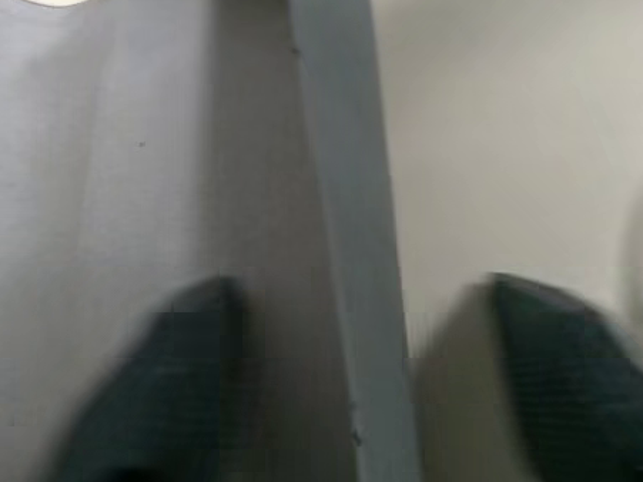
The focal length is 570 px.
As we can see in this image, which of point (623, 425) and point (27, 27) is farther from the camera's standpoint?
point (27, 27)

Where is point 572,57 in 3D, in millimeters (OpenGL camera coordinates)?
(55, 40, -123)

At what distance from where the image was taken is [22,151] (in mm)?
113

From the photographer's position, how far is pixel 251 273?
0.10 metres

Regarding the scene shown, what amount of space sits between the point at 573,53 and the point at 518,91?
0.68 inches

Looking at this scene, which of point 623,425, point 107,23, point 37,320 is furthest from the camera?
point 107,23

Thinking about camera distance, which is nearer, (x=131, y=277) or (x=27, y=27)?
(x=131, y=277)

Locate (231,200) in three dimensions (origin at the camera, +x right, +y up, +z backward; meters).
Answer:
(-0.017, 0.008, -0.109)

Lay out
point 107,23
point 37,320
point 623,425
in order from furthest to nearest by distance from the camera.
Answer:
1. point 107,23
2. point 37,320
3. point 623,425

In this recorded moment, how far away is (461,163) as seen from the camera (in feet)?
0.37

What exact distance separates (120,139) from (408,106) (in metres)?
0.06

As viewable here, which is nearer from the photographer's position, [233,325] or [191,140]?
[233,325]

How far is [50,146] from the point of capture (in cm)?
11.4

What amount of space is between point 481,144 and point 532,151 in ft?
0.03

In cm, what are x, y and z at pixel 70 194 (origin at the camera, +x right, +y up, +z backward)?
(-4.9, 0.9, -10.9)

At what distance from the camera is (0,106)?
11.8 cm

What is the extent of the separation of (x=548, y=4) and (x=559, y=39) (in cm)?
1.0

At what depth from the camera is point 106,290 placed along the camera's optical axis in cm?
10.1

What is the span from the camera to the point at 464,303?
99mm

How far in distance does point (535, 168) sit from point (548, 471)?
5.7 centimetres

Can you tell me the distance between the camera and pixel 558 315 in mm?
96

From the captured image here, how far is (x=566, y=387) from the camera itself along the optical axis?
8.0 cm
